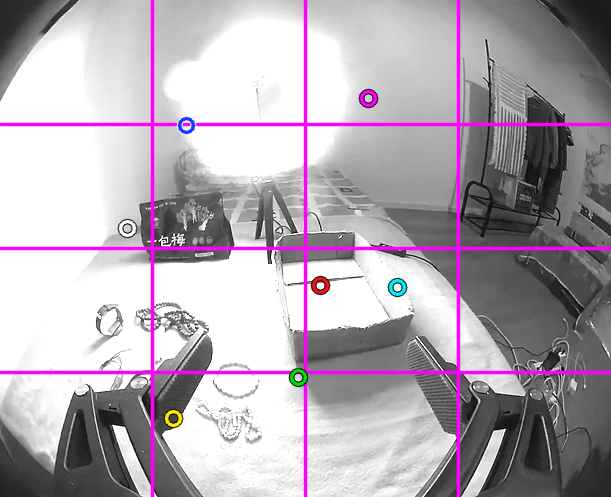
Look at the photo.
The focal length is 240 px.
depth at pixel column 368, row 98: 1402 mm
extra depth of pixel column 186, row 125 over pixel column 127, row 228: 409 mm
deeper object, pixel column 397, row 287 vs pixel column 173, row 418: pixel column 397, row 287
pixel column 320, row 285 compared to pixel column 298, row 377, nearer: pixel column 298, row 377
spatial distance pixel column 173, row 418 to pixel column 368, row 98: 1943 mm
